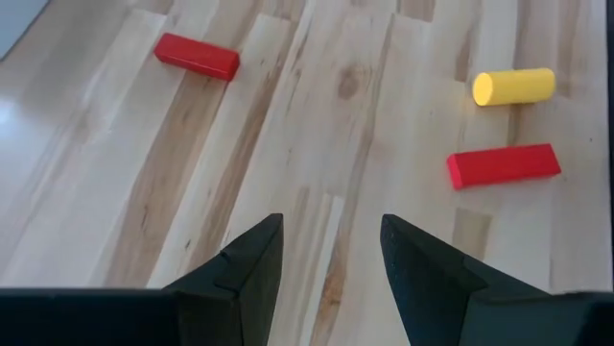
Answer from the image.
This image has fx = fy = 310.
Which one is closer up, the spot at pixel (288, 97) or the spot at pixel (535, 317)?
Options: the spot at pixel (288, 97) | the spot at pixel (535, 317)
the spot at pixel (535, 317)
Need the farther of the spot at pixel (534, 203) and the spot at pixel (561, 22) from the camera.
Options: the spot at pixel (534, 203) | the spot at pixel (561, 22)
the spot at pixel (561, 22)
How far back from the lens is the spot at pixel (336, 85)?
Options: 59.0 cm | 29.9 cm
29.9 cm
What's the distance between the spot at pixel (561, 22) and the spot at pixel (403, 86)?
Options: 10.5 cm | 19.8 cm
19.8 cm
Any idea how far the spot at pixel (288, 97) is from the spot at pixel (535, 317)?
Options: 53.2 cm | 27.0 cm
27.0 cm
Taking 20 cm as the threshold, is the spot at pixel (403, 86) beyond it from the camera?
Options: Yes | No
Yes
